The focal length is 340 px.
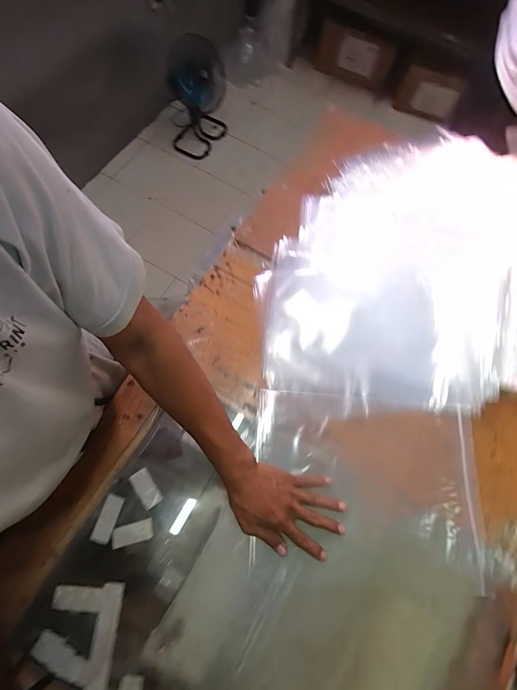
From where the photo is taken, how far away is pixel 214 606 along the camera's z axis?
47.5 centimetres

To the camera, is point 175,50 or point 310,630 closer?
point 310,630

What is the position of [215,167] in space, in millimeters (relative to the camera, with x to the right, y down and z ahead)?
(-201, -842, 1624)

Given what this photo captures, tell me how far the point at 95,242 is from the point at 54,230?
0.152ft

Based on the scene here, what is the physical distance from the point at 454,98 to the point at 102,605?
234.0 cm

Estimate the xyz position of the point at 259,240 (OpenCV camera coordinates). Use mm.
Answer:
(3, -201, 662)

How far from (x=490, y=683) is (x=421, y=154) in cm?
94.2

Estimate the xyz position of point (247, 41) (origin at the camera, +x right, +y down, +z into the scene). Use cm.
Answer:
(-5.3, -148.7, 168.5)

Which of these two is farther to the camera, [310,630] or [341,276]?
[341,276]

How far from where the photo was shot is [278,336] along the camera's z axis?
627mm

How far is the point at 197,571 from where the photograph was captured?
1.597 feet

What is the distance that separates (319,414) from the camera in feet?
1.90

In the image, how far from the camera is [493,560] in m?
0.52

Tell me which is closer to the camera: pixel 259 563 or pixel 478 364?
pixel 259 563

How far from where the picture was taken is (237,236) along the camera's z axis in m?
0.67

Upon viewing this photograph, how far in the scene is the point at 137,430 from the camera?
0.55 metres

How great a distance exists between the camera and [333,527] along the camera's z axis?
507mm

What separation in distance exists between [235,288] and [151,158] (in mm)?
1307

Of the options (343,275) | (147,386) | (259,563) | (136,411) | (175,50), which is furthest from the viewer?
(175,50)

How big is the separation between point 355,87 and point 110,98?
49.86 inches

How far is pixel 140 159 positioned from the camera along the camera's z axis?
1.60 metres

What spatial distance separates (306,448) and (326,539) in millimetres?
134

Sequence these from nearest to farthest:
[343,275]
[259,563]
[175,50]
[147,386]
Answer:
[147,386]
[259,563]
[343,275]
[175,50]
